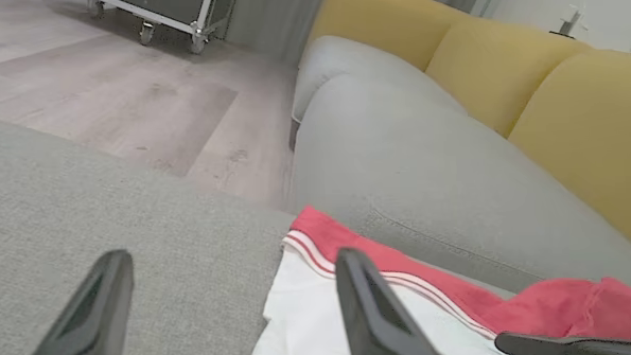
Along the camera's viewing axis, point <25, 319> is 0.22 metres out.
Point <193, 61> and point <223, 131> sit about 0.94 metres from each other.
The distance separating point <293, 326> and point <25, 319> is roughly 0.13 metres.
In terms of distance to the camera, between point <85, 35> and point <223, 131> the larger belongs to point <85, 35>.
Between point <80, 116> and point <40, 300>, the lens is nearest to point <40, 300>.
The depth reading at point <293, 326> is 0.27 metres.
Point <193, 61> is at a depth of 2.57 metres.
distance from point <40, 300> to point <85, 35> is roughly 2.31 metres
